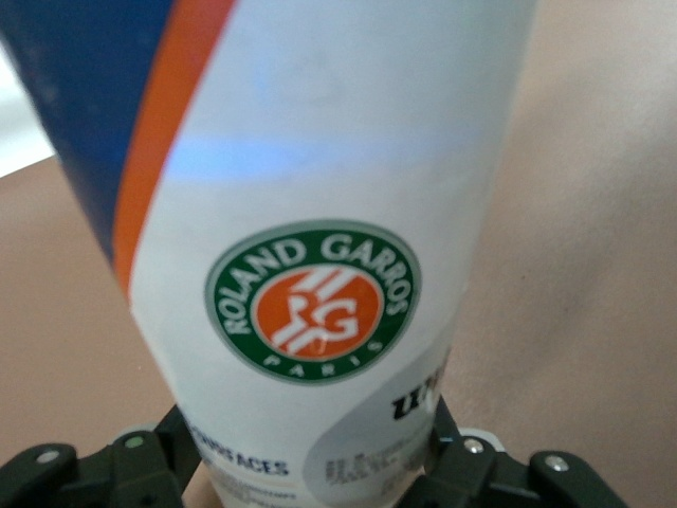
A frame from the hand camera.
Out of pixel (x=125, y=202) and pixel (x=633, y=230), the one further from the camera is pixel (x=633, y=230).
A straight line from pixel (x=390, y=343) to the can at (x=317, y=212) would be 0.032 metres long.
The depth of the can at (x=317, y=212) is 0.057 metres.
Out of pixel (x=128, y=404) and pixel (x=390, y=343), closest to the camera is pixel (x=390, y=343).
